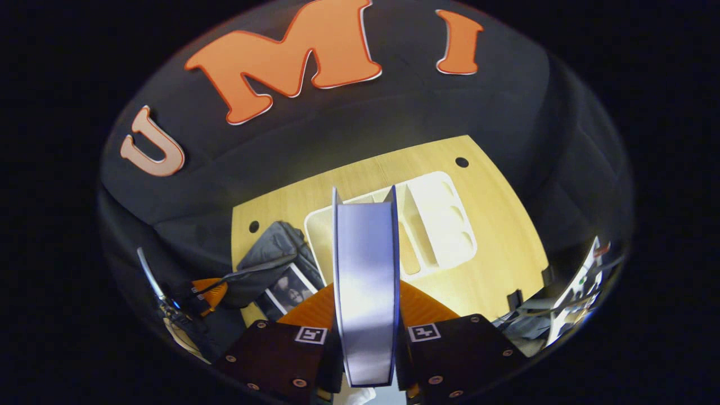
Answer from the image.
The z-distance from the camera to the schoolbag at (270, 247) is 0.53 m.
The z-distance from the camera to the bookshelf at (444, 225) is 0.36 m.
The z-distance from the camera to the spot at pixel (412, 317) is 0.08 m.
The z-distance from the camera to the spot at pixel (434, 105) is 0.41 m.
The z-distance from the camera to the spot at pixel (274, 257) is 0.50 m.
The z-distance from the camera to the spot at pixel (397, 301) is 0.10 m.
